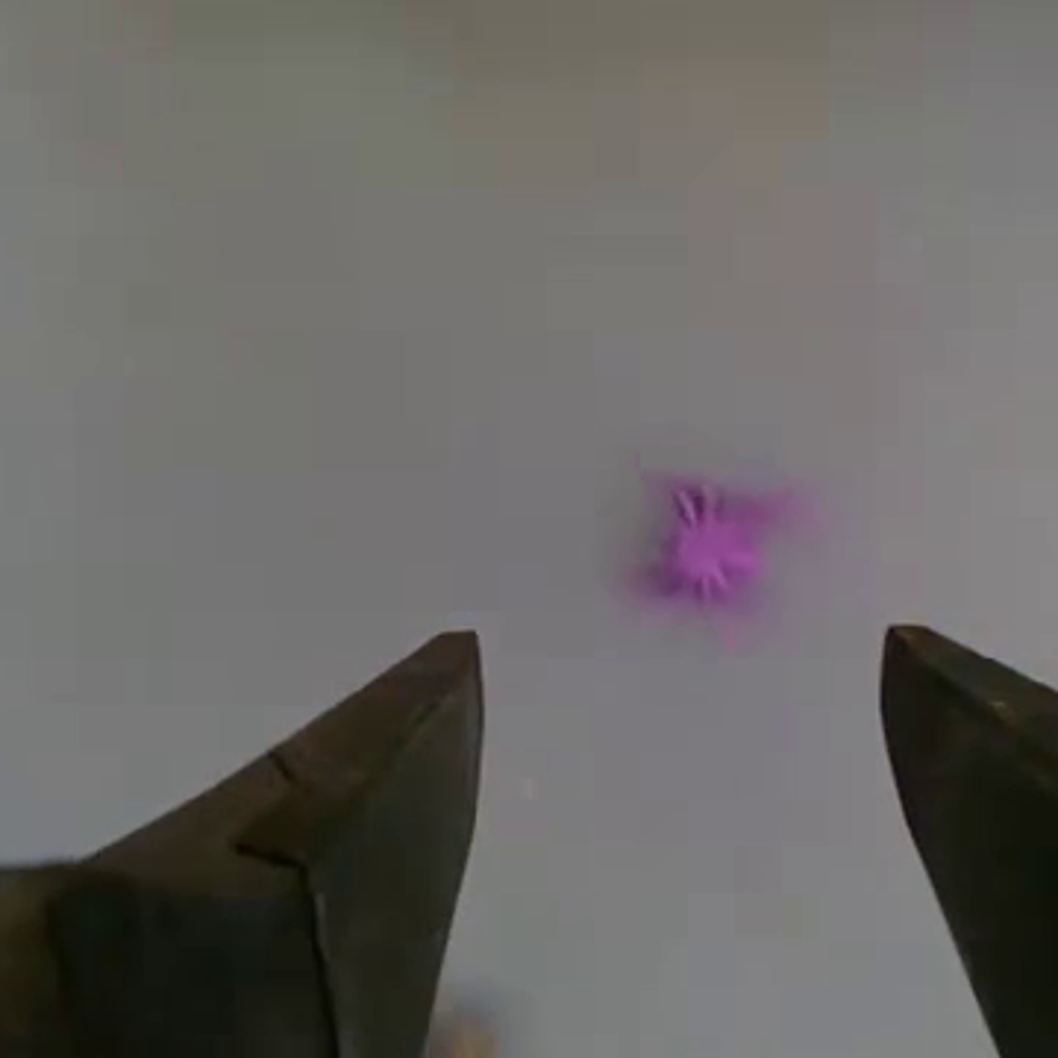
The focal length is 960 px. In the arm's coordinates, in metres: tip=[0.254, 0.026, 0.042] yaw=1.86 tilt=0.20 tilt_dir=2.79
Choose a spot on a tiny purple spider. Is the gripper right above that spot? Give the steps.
Tiny purple spider: pixel (706, 568)
Spot straight below the gripper: (615, 585)
Offset right in the picture ≈ 0.015 m
Offset up in the picture ≈ 0.002 m
Picture right, in the arm's axes = (cos(yaw), sin(yaw)) = (cos(1.86), sin(1.86)) = (-0.285, 0.958)
Picture up, in the arm's axes = (-sin(yaw), cos(yaw)) = (-0.958, -0.285)
Move = offset right × picture right + offset up × picture up = 0.015 × (-0.285, 0.958) + 0.002 × (-0.958, -0.285) = (-0.006, 0.014) m
New position = tip + move = (0.254, 0.026) + (-0.006, 0.014) = (0.248, 0.040) m
Length of the move = √((-0.006)² + 0.014²) = 0.015 m
Lined up (within 0.02 m)? 0.015 < 0.02, so yes
